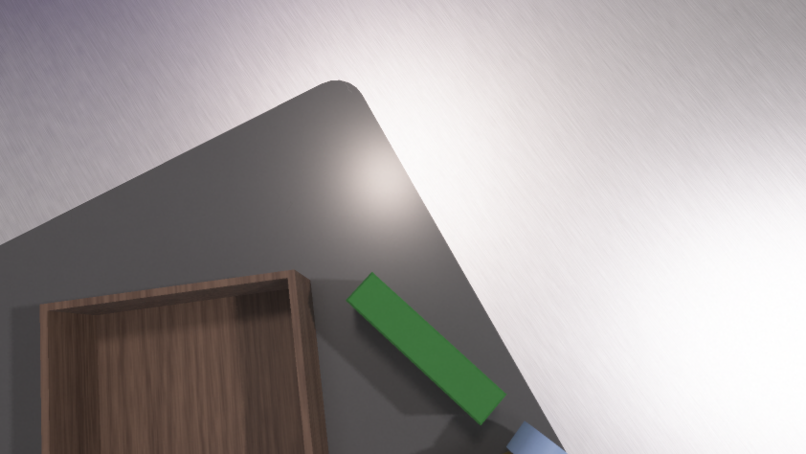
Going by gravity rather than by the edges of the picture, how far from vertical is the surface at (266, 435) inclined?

approximately 90°

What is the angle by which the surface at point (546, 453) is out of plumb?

approximately 70°

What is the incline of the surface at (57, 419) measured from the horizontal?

approximately 90°

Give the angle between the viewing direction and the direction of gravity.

approximately 12°

